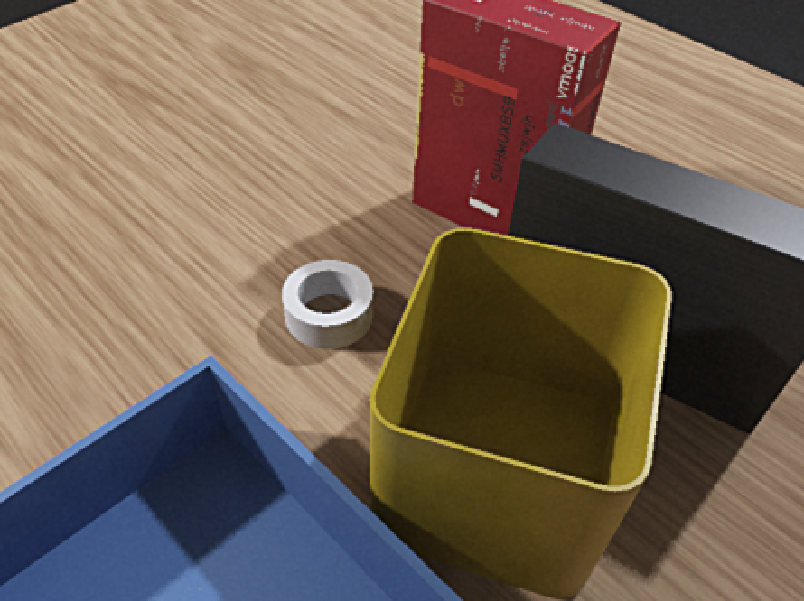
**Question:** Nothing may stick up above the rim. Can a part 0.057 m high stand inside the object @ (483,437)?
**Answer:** Yes

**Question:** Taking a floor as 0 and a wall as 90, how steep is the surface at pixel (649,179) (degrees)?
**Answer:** 0°

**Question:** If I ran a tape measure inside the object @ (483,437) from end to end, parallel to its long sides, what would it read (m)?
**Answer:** 0.104 m

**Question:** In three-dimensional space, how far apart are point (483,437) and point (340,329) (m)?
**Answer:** 0.091 m

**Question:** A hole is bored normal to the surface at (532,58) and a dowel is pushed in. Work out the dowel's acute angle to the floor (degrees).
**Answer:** 0°

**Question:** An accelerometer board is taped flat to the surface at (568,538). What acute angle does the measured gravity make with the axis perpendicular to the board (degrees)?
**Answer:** 90°

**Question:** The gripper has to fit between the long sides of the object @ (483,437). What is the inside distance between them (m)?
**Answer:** 0.092 m

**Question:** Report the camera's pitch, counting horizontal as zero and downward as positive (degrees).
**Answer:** 47°

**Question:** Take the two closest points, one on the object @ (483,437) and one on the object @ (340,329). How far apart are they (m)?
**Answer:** 0.040 m

